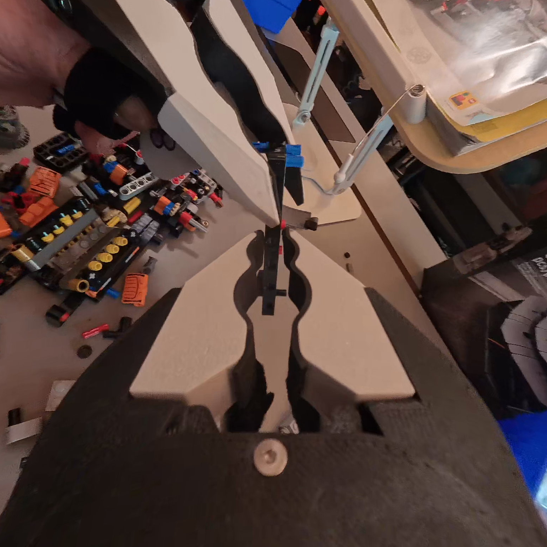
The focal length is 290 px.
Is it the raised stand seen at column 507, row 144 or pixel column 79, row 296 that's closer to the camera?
Pixel column 79, row 296.

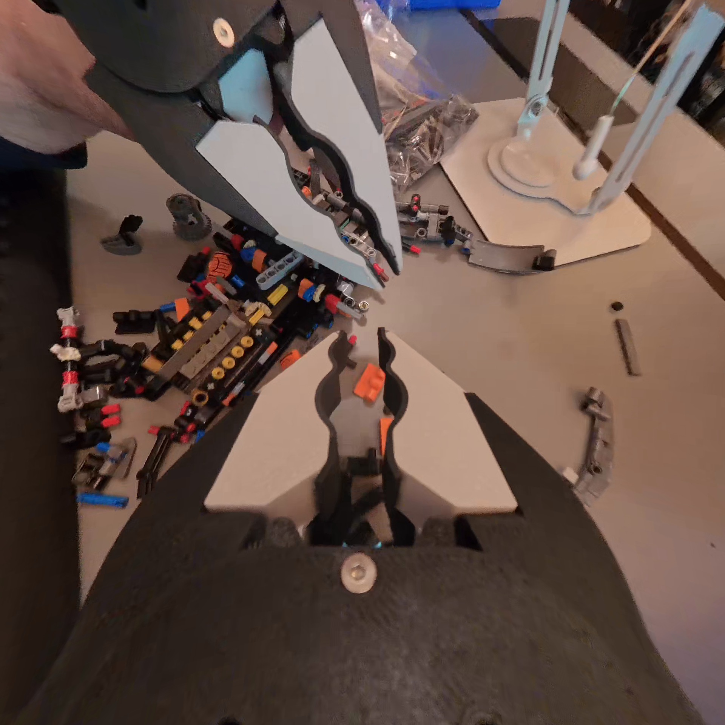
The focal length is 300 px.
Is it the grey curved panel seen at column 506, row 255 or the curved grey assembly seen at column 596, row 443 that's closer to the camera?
The curved grey assembly.

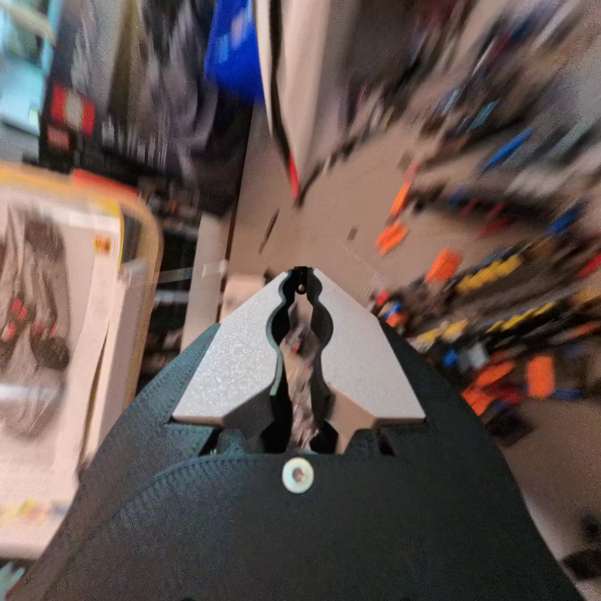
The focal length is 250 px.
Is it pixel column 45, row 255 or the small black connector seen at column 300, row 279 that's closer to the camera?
The small black connector seen at column 300, row 279.

